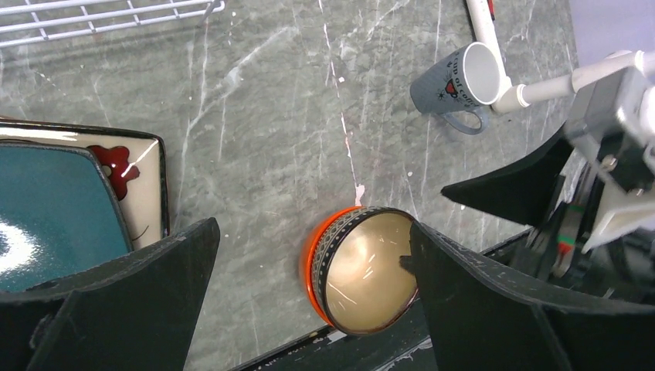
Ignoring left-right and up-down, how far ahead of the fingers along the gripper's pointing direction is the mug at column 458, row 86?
0.23 m

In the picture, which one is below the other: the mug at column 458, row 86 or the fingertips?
the fingertips

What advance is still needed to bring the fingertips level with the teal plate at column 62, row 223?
0.03 m

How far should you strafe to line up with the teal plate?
0.16 m left

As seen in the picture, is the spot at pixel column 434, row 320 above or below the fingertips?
below

